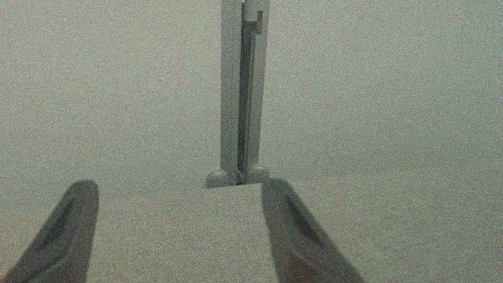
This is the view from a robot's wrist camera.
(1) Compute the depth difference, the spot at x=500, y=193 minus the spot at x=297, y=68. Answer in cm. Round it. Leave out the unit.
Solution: -26
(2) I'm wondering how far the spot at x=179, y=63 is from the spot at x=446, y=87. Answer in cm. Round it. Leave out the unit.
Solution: 46
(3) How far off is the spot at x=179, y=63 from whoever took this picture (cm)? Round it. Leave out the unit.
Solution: 63
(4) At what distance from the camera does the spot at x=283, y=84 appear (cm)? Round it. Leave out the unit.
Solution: 70
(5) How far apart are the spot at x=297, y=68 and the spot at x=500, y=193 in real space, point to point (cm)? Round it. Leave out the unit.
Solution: 35
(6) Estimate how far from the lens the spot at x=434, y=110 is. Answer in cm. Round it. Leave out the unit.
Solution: 78
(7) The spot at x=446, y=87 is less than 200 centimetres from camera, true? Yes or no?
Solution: yes
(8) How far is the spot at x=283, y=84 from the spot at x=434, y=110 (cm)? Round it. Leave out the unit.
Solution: 28
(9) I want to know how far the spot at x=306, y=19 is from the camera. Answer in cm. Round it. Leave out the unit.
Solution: 66
